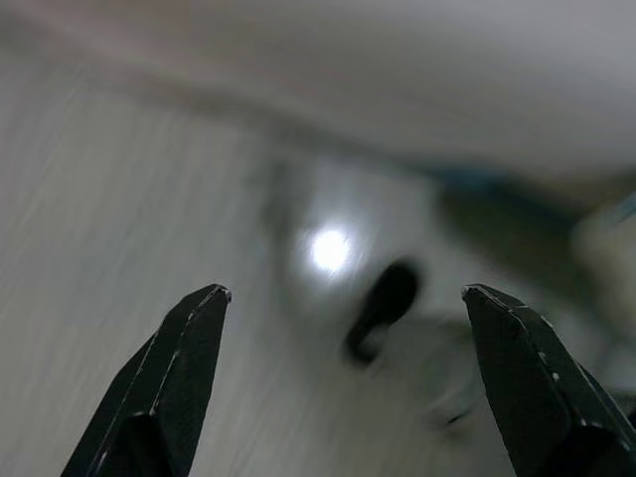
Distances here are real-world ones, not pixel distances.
The estimated distance from the spot at (258, 232) to the spot at (487, 298) is 52 centimeters.
Of the spot at (487, 298) and the spot at (562, 346), nearest the camera position is the spot at (562, 346).
The camera's distance to the spot at (258, 232) comes out to 61 centimeters.
The distance from the camera to the spot at (140, 356) is 8 centimeters.
